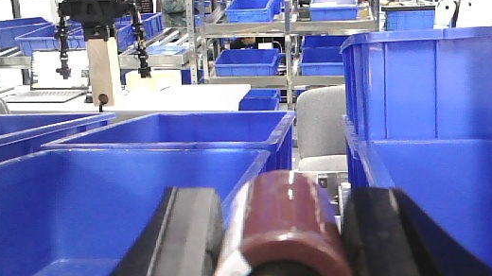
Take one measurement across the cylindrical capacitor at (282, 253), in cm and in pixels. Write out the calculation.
Actual size ≈ 2.4 cm
Edge pixels: (221, 253), (344, 253)
Size in pixels = 344 - 221 = 123 px
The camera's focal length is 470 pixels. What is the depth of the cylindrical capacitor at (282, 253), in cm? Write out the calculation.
Depth = focal length * actual size / size in pixels = 470 * 2.4 / 123 = 9.2 cm
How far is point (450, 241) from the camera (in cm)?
9.6
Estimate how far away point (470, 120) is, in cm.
58.1
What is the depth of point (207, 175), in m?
0.621
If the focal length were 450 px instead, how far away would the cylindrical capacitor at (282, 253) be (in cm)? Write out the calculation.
Depth = focal length * actual size / size in pixels = 450 * 2.4 / 123 = 8.8 cm
